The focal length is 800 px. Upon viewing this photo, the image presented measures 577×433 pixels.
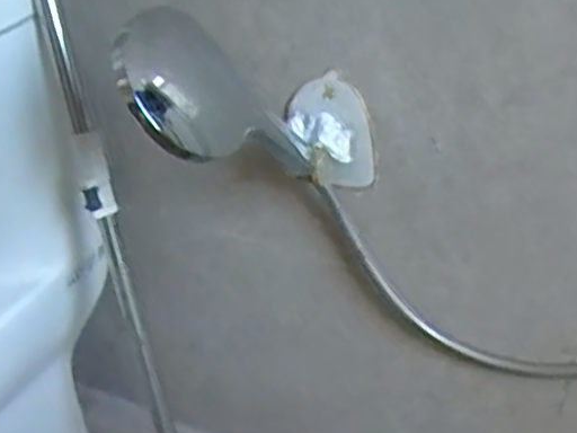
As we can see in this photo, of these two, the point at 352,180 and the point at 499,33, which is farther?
the point at 352,180

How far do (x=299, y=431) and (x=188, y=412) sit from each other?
149mm

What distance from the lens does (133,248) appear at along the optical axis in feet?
3.10

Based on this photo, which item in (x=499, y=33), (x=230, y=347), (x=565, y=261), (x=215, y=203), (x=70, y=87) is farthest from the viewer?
(x=230, y=347)

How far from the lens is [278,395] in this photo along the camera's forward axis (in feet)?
3.31

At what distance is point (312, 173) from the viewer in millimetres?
720

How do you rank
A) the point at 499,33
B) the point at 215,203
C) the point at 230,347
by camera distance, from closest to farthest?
the point at 499,33, the point at 215,203, the point at 230,347

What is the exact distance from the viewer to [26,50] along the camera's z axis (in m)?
0.74

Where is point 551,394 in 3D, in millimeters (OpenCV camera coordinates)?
(252, 171, 785)

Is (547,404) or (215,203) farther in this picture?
(215,203)

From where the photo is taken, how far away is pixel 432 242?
76.4 cm

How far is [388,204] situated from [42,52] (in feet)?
1.18

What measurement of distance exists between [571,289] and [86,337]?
2.031ft

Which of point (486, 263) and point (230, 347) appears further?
point (230, 347)

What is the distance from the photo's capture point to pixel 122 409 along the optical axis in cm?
110.3

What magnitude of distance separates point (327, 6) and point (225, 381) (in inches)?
20.52

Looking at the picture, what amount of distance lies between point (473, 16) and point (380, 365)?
0.41 metres

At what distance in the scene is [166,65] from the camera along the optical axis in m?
0.59

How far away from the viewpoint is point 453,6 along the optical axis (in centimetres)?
64.7

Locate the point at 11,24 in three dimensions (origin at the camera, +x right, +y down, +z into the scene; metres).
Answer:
(-0.235, -0.163, 0.672)

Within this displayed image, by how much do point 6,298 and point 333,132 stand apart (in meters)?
0.34

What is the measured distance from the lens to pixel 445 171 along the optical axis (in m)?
0.72

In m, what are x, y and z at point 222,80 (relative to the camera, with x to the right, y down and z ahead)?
(-0.053, -0.110, 0.650)
